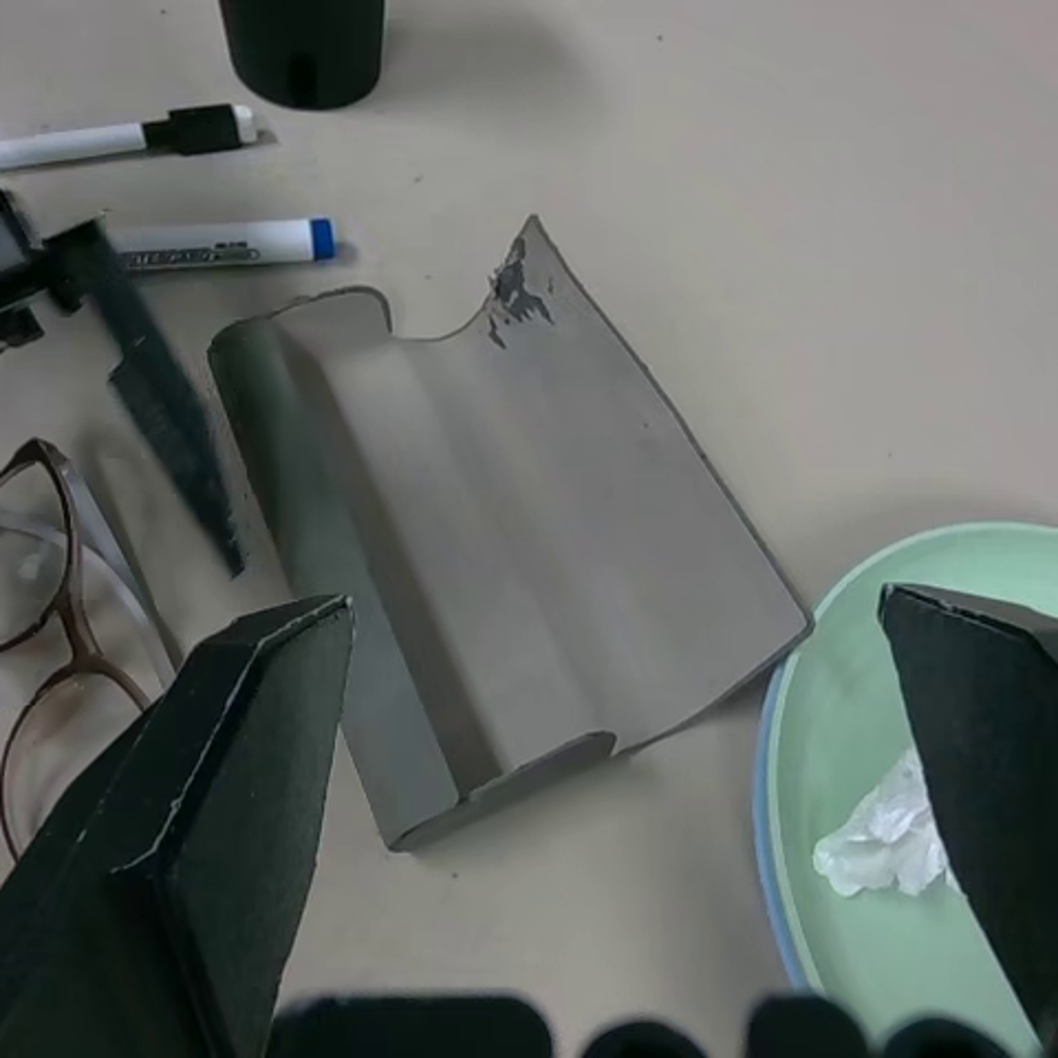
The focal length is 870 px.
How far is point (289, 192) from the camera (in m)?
0.307
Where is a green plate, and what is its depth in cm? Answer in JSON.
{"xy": [849, 748], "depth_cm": 21.8}
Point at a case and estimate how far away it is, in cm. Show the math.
Position in the image: (483, 519)
Edges: (309, 594), (684, 422)
Apparent size = sqrt((684 - 309)^2 + (594 - 422)^2) = 413 px
Physical size ≈ 11.3 cm
Distance from the camera = focal length * physical size / apparent size = 870 * 11.3 / 413 = 23.8 cm
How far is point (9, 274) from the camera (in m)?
0.178
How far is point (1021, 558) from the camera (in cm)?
25.2
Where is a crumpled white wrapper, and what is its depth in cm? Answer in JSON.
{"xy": [880, 825], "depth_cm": 19.8}
